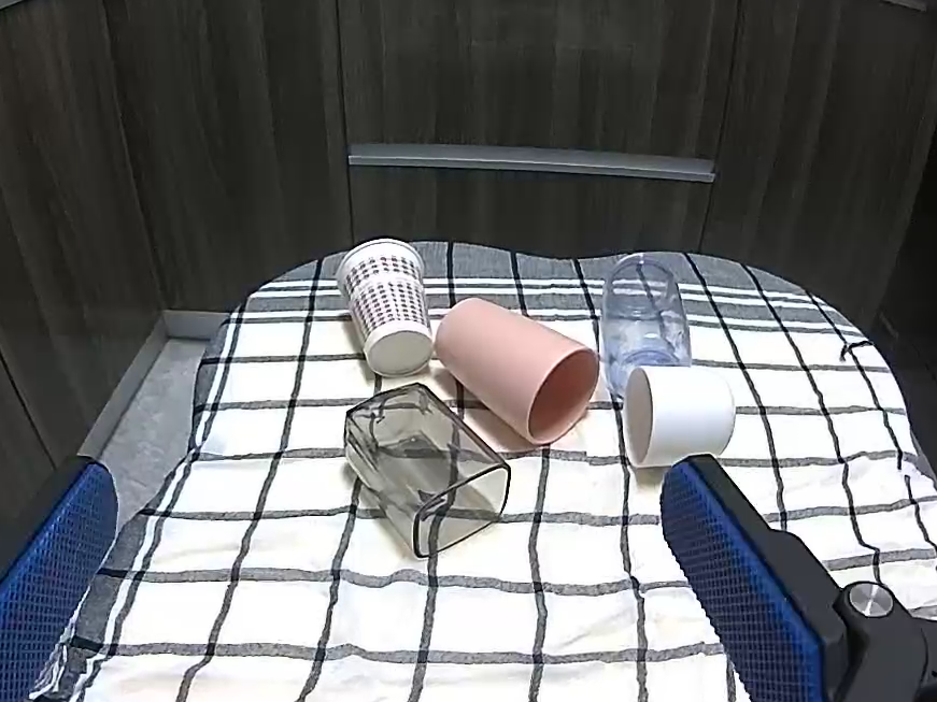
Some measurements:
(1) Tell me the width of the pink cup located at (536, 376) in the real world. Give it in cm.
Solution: My estimate is 6.8 centimetres.
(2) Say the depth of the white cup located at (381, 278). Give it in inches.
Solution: It's about 20.5 inches away.
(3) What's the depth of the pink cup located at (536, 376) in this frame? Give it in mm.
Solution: Approximately 415 millimetres.
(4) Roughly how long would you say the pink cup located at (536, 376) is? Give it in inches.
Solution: I'd put the pink cup located at (536, 376) at 4.9 inches.
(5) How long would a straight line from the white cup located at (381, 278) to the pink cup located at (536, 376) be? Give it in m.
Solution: Just about 0.159 metres.
